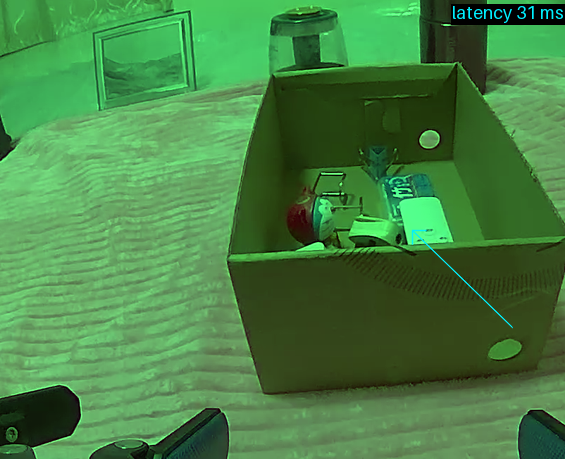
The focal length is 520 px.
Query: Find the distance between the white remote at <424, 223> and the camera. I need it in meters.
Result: 0.447 meters from the camera.
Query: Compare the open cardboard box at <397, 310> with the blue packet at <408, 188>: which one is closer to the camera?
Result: It's the open cardboard box.
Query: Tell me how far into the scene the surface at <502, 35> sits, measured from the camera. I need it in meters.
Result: Maybe 1.101 meters.
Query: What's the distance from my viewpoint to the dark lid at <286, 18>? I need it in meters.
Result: The depth is 0.760 meters.
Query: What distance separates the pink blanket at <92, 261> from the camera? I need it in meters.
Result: 0.564 meters, roughly.
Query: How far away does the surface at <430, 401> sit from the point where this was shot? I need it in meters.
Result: Looks like 0.342 meters.
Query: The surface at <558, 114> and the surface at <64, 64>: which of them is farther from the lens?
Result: I think the surface at <64, 64>.
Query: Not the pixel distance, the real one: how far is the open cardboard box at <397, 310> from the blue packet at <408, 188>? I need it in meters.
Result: I'd say 0.228 meters.
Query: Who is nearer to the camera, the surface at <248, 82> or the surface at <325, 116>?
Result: The surface at <325, 116> is closest.
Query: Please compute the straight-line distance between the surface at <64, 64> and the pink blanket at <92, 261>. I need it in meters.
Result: 1.230 meters
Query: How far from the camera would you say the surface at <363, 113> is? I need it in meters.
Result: Its depth is about 0.585 meters.
